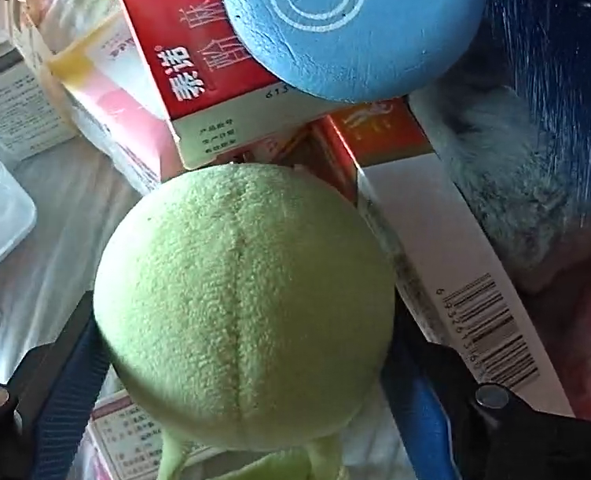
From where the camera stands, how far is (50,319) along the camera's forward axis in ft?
0.494

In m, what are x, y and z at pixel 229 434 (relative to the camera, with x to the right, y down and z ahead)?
(-0.012, 0.039, 0.091)

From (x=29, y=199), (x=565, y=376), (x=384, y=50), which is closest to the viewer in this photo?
(x=384, y=50)

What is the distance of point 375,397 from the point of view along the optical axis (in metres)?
0.147

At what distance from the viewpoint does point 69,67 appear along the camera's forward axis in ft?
0.443

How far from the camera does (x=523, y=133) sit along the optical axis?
0.112 metres

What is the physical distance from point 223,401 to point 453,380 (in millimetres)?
44

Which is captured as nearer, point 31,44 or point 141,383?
point 141,383

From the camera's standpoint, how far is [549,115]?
108 millimetres

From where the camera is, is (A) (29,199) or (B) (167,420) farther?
(A) (29,199)

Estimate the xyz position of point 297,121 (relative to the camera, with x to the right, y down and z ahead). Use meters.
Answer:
(0.001, -0.028, 0.114)

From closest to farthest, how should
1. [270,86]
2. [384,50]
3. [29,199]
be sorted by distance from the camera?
[384,50] → [270,86] → [29,199]

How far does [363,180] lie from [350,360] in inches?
2.06

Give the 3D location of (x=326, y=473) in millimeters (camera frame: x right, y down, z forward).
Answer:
(9, 57, 109)

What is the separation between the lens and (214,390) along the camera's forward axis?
3.47 inches

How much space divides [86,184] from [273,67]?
0.113 m

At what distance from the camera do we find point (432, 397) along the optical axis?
8.5 centimetres

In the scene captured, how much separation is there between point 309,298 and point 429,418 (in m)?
0.033

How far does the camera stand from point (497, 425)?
0.251 ft

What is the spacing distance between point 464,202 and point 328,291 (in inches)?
2.08

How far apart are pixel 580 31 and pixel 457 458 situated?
0.090m

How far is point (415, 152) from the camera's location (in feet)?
0.421

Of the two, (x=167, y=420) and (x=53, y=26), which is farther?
(x=53, y=26)
